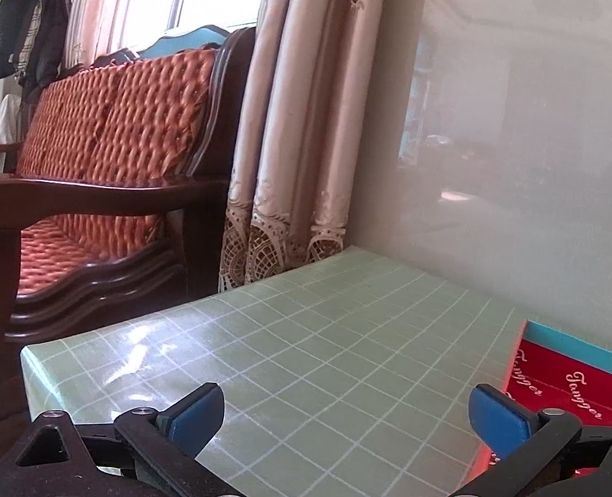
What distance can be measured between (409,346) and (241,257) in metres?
0.373

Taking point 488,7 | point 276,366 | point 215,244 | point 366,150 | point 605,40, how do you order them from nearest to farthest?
point 276,366, point 605,40, point 488,7, point 366,150, point 215,244

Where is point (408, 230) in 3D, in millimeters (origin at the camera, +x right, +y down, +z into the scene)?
(167, -31, 656)

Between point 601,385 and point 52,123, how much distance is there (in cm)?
173.7

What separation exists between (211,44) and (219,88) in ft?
0.450

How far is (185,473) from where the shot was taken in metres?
0.067

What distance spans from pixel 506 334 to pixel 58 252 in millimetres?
932

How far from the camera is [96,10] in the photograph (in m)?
1.344

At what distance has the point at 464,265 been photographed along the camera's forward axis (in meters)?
0.602

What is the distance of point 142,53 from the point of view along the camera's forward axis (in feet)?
3.280

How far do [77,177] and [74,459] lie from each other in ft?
3.739

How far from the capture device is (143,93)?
0.864 metres

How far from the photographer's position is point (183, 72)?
2.534ft

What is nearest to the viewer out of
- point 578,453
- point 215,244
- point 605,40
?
point 578,453

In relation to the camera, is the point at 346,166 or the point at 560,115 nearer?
the point at 560,115

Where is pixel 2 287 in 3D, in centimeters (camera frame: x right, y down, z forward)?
(-43.1, 4.0, 45.3)

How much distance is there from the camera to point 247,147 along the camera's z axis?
2.063 feet

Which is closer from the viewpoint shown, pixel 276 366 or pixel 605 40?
pixel 276 366

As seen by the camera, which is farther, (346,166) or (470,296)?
(346,166)

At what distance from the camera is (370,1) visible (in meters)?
0.560

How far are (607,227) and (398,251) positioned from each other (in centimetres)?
34.4

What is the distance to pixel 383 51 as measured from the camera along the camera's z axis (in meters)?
0.642

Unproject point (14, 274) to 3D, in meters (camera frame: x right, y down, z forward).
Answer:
(-0.414, 0.023, 0.466)
